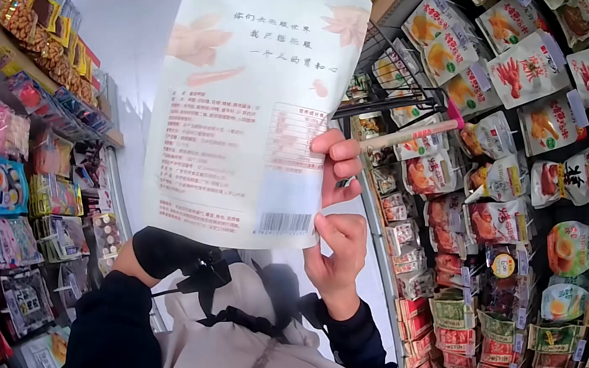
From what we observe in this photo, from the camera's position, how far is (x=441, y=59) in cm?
77.8

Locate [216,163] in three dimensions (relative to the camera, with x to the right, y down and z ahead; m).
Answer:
(-0.060, -0.016, 0.195)

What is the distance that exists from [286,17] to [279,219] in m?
0.172

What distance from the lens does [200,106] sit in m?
0.188

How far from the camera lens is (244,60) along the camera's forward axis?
18.4 cm

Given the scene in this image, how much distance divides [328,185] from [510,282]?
37.44 inches

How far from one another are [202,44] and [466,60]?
35.04 inches

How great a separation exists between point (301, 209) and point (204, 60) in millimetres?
147

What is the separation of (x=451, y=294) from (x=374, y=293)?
0.645 meters

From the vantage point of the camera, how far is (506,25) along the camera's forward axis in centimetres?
52.3

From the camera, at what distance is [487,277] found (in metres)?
0.904

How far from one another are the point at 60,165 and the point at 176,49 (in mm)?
956

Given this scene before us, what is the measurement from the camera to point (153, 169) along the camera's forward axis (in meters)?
0.199

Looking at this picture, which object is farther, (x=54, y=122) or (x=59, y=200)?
(x=59, y=200)

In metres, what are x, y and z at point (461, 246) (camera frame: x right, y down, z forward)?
(0.653, 0.236, 0.835)

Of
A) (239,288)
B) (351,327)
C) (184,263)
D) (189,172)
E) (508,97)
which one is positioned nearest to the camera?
(189,172)

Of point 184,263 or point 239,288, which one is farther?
point 239,288

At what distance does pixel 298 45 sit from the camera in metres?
0.189

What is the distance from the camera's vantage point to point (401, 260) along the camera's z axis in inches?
52.53

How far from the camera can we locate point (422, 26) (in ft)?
2.617

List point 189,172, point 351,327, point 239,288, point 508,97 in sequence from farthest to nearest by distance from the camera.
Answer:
point 508,97 → point 239,288 → point 351,327 → point 189,172

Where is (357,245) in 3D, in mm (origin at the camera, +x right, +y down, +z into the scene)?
(57, 56, 226)
